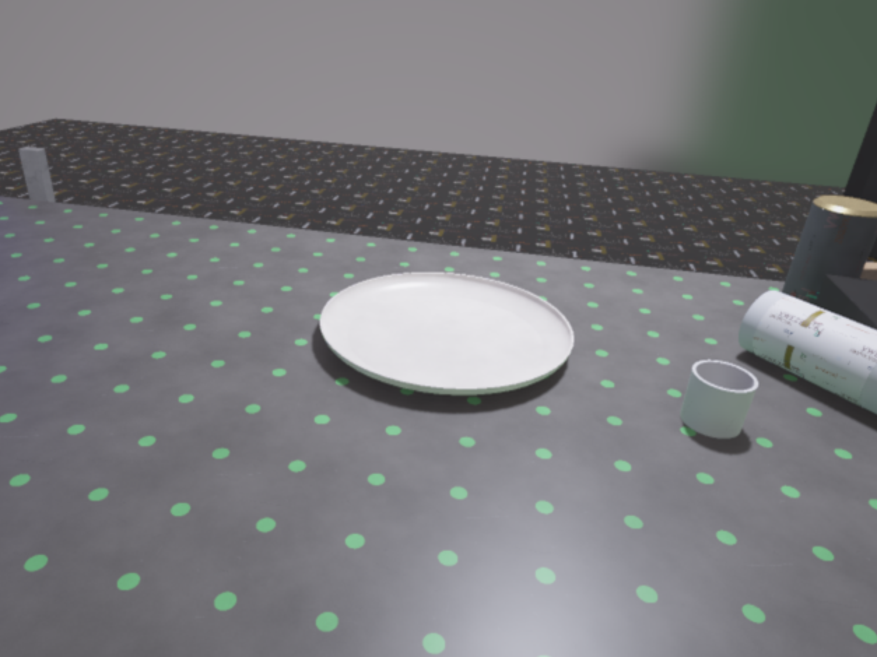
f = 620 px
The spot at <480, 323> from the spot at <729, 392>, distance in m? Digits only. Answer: 0.242
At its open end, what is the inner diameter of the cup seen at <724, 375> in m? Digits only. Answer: 0.042
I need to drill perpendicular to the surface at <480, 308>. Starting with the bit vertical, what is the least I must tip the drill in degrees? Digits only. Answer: 1
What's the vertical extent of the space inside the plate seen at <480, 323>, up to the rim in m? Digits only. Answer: 0.017
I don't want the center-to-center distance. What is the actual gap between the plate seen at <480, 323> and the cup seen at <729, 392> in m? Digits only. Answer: 0.098
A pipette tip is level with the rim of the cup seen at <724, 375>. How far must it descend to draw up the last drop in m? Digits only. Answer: 0.039
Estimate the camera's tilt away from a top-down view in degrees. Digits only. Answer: 63
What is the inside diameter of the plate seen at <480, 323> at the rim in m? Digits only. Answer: 0.235
